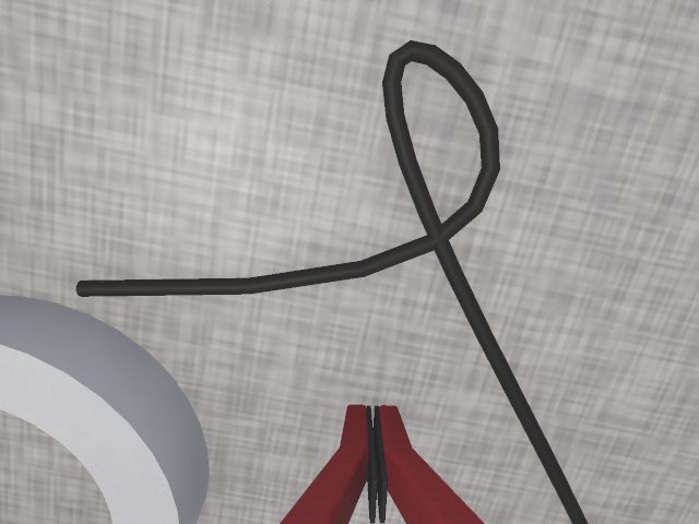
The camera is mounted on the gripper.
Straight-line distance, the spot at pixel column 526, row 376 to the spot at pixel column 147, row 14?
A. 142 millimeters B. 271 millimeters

A

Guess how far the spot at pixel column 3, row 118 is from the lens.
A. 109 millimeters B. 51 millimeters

A

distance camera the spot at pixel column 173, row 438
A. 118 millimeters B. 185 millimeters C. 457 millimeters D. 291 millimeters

A

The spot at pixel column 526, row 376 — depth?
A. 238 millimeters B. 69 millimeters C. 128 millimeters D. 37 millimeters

C

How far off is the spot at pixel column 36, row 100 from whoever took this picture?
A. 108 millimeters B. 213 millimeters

A

